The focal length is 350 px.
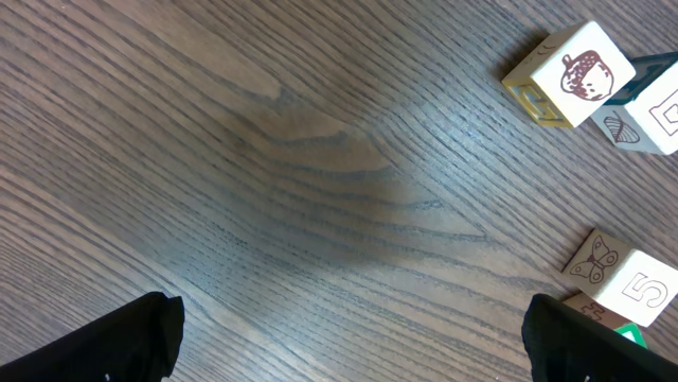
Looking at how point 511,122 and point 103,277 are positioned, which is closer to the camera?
point 511,122

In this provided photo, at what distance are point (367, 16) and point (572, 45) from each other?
0.088 meters

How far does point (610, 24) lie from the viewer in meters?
0.162

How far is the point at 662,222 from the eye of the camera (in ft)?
0.600

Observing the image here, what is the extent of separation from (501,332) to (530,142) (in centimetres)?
11.0

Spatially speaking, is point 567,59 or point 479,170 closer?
point 567,59

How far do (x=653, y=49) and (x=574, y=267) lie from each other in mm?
113

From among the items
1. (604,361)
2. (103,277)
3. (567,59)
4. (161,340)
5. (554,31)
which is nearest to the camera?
(604,361)

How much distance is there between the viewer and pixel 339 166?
7.09 inches

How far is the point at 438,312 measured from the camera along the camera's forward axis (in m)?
0.198

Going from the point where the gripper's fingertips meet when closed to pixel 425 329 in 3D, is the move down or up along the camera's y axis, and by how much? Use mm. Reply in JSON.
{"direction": "down", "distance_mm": 46}

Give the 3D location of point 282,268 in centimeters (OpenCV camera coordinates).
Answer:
(-3.3, 4.3, 19.4)

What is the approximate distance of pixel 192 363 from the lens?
0.210 m

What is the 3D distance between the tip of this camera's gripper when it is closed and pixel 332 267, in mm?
99

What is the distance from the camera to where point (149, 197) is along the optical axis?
7.34 inches

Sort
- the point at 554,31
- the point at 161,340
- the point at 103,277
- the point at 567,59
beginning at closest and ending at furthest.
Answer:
the point at 161,340
the point at 567,59
the point at 554,31
the point at 103,277

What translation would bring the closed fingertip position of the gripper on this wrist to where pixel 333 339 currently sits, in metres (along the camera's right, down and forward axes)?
(-0.004, 0.053, 0.108)

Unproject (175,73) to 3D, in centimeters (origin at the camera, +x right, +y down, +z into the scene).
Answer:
(-8.3, -5.9, 17.1)

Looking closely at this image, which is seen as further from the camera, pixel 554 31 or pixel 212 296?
pixel 212 296

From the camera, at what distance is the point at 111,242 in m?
0.193

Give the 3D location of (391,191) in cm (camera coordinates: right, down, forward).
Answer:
(2.6, 0.0, 18.3)

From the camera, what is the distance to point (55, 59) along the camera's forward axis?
0.562ft

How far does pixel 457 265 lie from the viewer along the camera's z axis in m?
0.191

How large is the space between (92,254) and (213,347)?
0.289ft

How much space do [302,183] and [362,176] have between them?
32 millimetres

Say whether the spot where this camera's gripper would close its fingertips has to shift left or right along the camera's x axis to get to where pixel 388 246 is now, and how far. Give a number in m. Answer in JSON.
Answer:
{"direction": "right", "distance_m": 0.027}

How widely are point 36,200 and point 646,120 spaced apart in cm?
30.1
